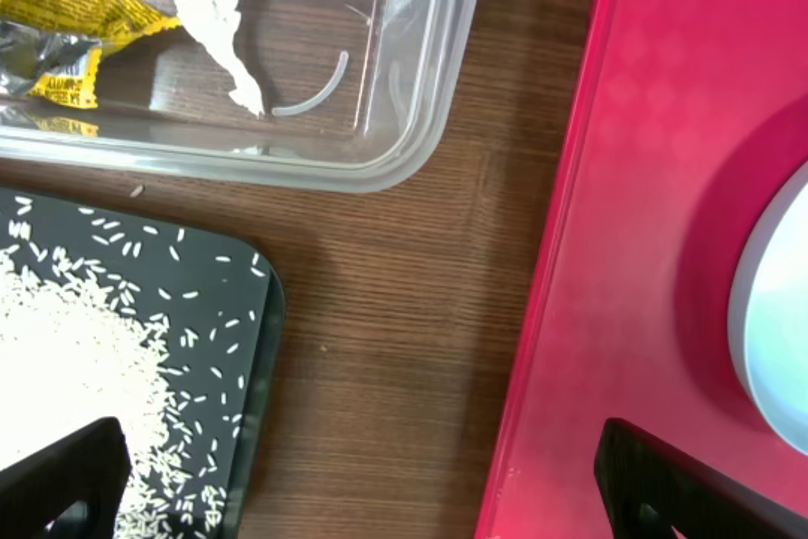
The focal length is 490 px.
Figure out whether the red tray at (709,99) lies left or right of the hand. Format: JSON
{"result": "right"}
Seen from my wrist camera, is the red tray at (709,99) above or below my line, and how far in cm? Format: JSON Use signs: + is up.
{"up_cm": 4.7}
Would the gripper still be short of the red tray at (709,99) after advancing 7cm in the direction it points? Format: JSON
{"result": true}
